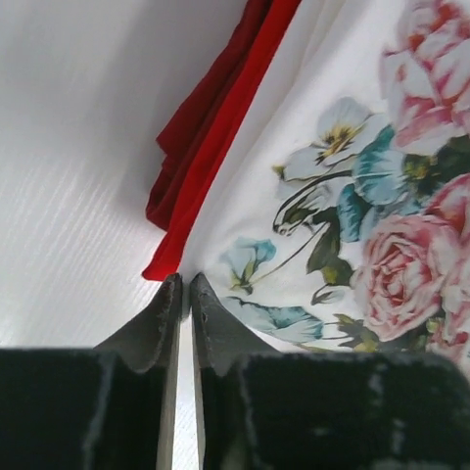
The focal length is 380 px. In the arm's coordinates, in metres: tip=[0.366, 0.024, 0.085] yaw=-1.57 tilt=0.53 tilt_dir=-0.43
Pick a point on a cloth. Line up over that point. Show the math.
Cloth: pixel (345, 235)
Spot straight below the gripper: (158, 226)
Gap right in the picture ≈ 0.071 m
Gap up in the picture ≈ 0.011 m, ignoring height (the point only appears below the landing spot because of the viewpoint)
Picture right, in the arm's axes = (cos(yaw), sin(yaw)) = (cos(-1.57), sin(-1.57)) = (0.001, -1.000)
Picture up, in the arm's axes = (-sin(yaw), cos(yaw)) = (1.000, 0.001)
Move = gap right × picture right + gap up × picture up = 0.071 × (0.001, -1.000) + 0.011 × (1.000, 0.001) = (0.011, -0.071) m
New position = tip + move = (0.366, 0.024) + (0.011, -0.071) = (0.377, -0.047) m
Length of the move = √(0.011² + (-0.071)²) = 0.072 m
Lined up before moving (within 0.02 m)? 0.072 ≥ 0.02, so no
